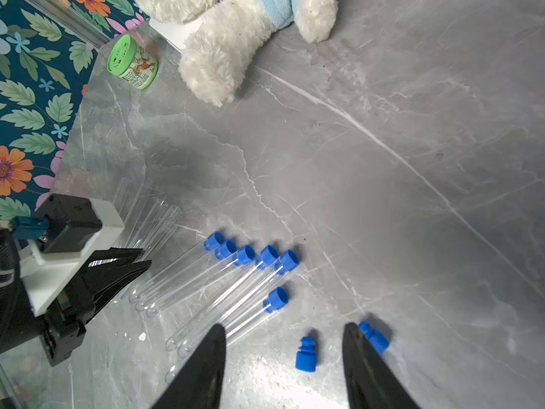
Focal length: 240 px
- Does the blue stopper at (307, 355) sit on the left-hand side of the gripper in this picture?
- No
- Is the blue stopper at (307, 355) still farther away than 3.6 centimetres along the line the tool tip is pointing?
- Yes
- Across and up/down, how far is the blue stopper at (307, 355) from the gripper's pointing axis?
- Right: 2.1 centimetres and down: 8.8 centimetres
